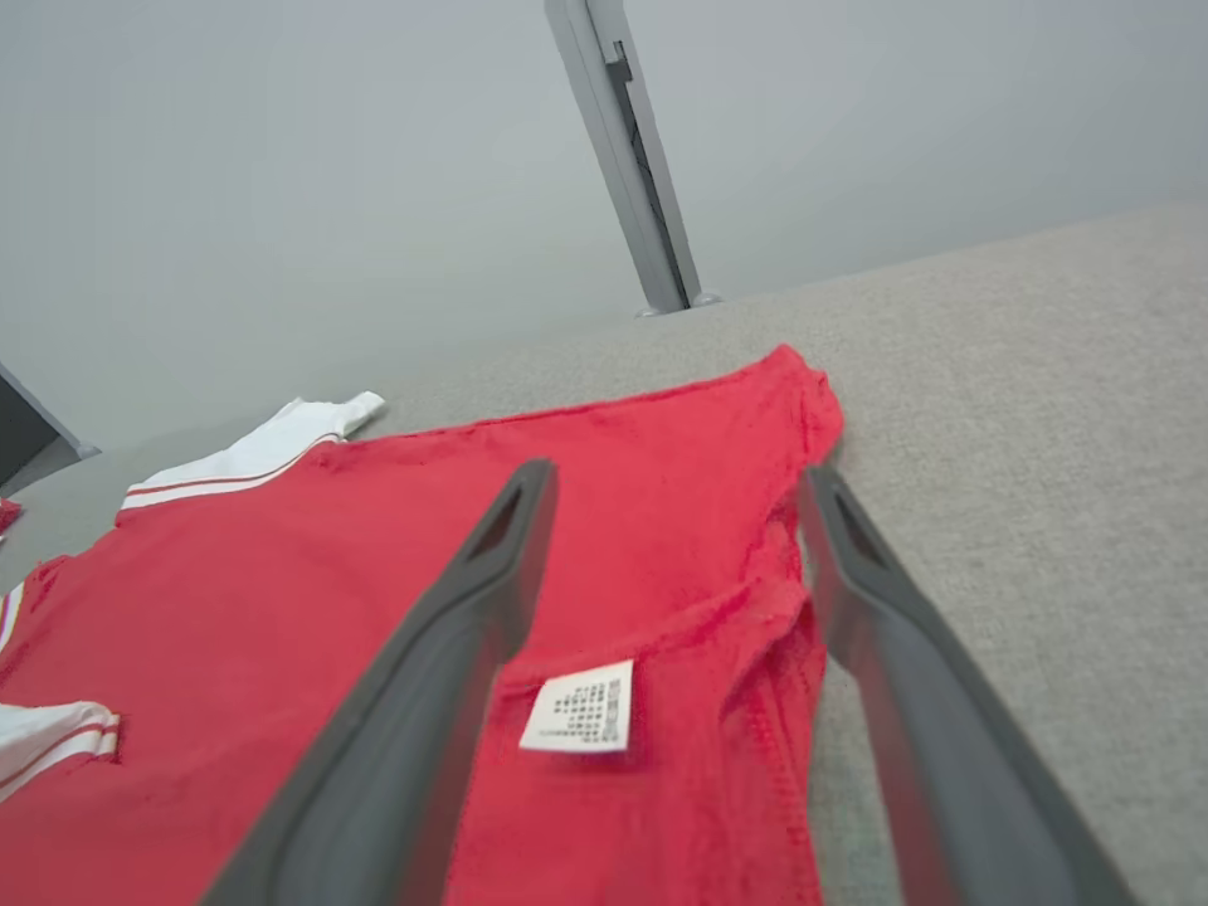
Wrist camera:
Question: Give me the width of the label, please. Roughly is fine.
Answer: 1 inch

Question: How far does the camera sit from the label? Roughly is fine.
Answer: 6 inches

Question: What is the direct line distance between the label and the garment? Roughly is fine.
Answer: 7 inches

